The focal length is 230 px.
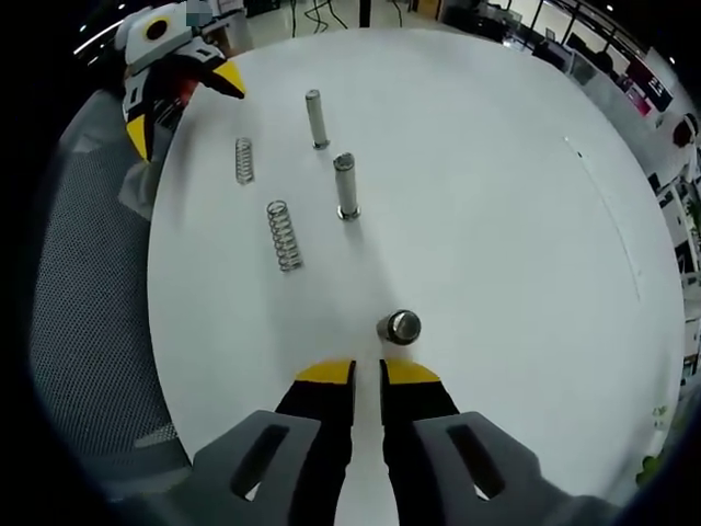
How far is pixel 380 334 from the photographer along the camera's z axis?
0.14 metres

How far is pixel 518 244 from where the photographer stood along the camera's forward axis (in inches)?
6.37

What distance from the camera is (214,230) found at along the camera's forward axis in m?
0.17

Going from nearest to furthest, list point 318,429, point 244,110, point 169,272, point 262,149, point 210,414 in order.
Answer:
point 318,429
point 210,414
point 169,272
point 262,149
point 244,110

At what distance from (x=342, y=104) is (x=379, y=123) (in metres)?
0.06

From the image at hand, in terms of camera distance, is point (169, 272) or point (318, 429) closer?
point (318, 429)

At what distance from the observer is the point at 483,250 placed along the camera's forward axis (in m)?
0.16

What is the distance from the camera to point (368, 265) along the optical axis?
0.16 m

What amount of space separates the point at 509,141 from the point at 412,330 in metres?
0.26

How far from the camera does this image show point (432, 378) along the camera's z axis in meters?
0.08

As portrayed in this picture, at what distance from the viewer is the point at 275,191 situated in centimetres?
18.0

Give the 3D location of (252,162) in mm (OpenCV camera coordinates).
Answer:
(-102, -94, 193)

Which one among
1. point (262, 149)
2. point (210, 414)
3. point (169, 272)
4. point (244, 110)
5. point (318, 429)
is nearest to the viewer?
point (318, 429)

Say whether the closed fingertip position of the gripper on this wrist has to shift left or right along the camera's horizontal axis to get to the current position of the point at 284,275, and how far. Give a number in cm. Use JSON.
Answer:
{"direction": "left", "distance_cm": 5.6}

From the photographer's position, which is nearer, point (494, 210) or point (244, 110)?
point (494, 210)

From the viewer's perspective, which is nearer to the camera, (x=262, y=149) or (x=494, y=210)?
(x=494, y=210)

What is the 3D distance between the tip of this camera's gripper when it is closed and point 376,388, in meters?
0.02

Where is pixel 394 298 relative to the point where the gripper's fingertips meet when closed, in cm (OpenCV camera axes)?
(2.0, -3.6, 2.4)

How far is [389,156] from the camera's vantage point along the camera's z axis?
19.1 cm

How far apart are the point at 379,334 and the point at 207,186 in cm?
20.6

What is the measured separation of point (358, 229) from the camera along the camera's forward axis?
16.6 cm

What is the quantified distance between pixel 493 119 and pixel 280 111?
0.26 meters

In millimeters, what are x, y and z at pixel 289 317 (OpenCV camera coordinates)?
(-46, 38, 146)

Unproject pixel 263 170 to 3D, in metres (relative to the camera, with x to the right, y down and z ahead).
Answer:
(-0.087, -0.082, 0.188)

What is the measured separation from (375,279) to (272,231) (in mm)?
85

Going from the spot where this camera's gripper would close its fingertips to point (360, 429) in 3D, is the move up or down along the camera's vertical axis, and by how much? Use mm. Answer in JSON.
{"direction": "down", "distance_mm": 47}

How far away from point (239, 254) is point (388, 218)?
117mm
